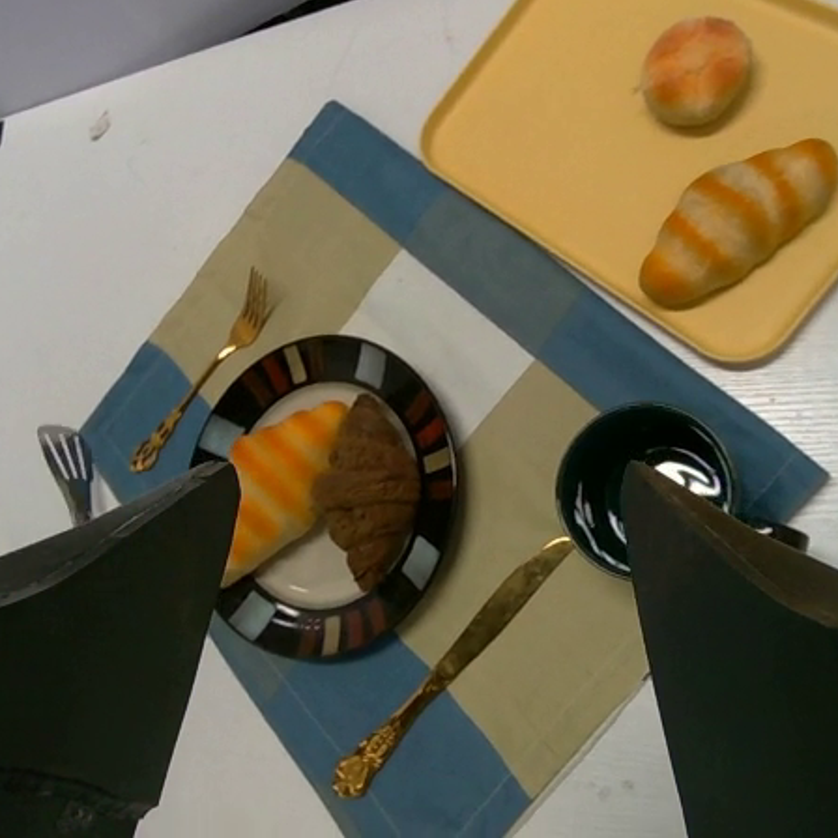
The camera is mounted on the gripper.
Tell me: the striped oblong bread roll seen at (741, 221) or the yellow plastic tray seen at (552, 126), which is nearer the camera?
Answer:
the striped oblong bread roll
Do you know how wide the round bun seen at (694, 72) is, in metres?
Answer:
0.065 metres
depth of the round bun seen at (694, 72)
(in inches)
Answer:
17.5 inches
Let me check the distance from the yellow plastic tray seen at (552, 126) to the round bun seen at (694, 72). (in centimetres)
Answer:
10.6 centimetres
